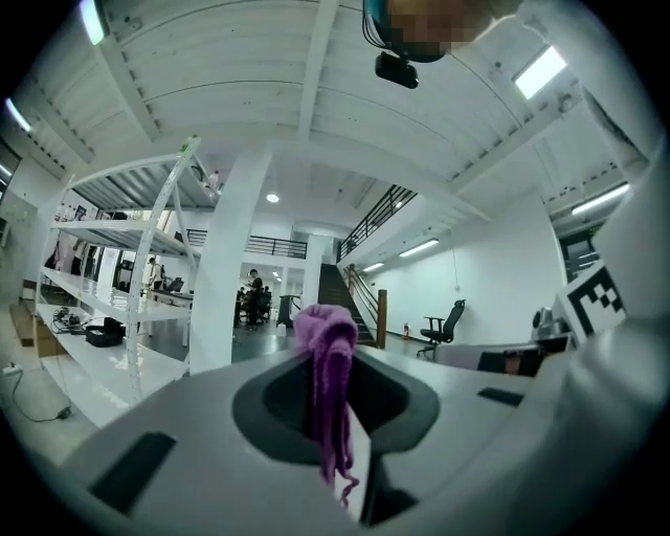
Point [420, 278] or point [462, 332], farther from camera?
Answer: Point [420, 278].
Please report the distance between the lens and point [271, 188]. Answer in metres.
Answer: About 5.51 m.
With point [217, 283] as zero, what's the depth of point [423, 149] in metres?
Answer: About 0.49 m.
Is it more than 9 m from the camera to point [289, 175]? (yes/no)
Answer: No.
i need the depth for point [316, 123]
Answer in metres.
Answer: About 1.21 m.
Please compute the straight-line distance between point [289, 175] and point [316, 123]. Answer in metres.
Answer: About 4.39 m.
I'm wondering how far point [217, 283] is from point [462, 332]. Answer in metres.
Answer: About 3.79 m.
